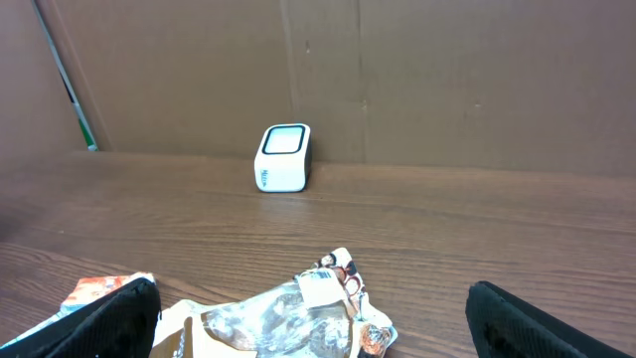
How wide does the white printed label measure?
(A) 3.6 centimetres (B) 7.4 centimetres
(A)
